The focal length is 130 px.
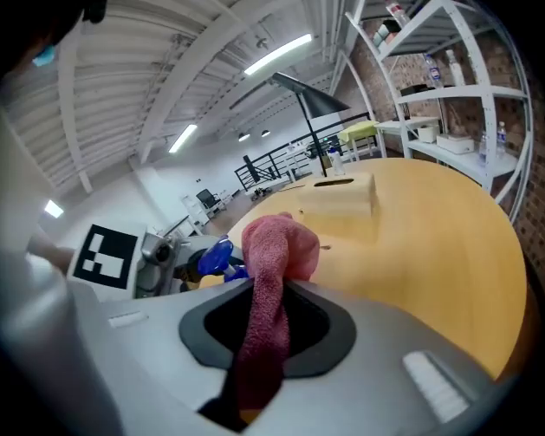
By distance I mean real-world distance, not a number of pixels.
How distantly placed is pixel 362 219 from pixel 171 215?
14.435ft

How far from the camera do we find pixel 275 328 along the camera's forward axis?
0.259 feet

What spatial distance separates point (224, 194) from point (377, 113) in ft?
17.169

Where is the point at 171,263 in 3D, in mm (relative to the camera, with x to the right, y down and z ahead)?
(-99, 46, 106)

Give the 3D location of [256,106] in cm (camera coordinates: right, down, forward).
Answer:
(-55.2, -377.5, 358.4)

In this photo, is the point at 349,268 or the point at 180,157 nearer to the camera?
the point at 349,268

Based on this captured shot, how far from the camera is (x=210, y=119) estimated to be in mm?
3141

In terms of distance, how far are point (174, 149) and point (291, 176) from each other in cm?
337.2

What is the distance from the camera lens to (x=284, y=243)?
103mm

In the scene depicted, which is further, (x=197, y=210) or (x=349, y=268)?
(x=197, y=210)

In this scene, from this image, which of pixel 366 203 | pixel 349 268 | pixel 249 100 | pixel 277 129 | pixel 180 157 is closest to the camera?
pixel 349 268

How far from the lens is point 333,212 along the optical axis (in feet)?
1.225

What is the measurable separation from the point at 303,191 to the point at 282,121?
5.353m

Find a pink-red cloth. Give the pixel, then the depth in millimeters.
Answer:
(272, 257), 96 millimeters

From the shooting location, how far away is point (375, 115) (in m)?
1.924

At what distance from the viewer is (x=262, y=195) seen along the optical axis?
3.641 metres

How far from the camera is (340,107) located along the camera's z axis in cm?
28.5

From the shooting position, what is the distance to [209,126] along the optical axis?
3719 mm
